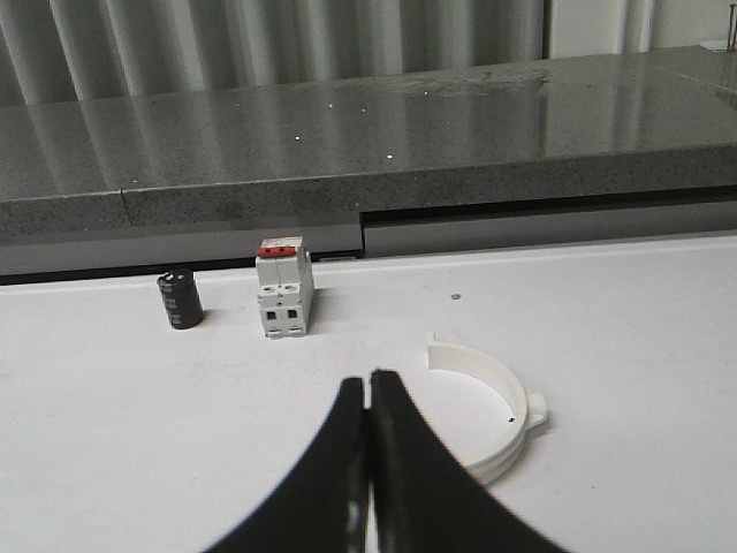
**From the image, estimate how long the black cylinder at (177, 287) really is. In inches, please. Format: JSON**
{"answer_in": 2.0}

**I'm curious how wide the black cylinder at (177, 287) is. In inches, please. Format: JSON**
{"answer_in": 1.1}

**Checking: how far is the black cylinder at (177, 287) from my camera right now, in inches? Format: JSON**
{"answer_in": 19.3}

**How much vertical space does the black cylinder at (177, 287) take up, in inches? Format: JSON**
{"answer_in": 1.9}

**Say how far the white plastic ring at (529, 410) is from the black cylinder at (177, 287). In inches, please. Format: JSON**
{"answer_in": 12.0}

